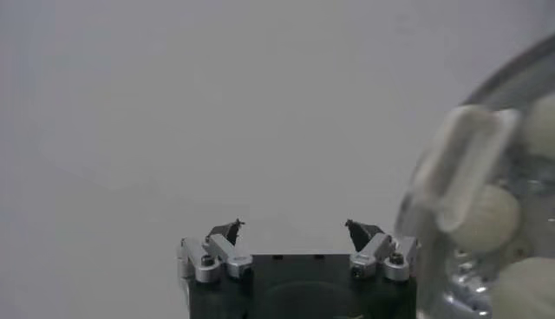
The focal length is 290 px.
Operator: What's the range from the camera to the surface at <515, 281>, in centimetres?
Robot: about 19 cm
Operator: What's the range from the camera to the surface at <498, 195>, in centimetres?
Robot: about 29 cm
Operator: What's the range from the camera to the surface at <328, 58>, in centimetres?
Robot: about 42 cm
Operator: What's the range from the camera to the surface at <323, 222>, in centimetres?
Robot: about 41 cm
